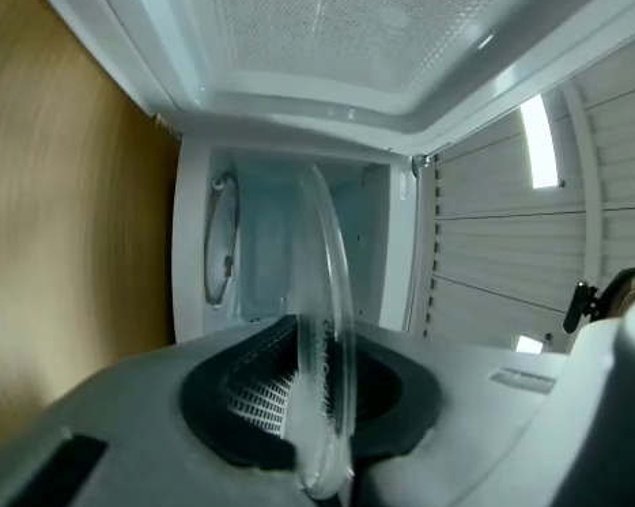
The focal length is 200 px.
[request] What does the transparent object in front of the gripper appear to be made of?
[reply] It appears to be made of clear glass or a similar transparent material.
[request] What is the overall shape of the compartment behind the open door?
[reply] The compartment is box-shaped, with a roughly rectangular opening.
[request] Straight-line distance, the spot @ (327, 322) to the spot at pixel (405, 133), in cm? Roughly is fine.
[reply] 14 cm.
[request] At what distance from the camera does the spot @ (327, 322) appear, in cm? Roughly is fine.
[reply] 10 cm.
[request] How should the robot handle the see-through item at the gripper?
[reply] Grip it gently but securely, avoiding knocks.
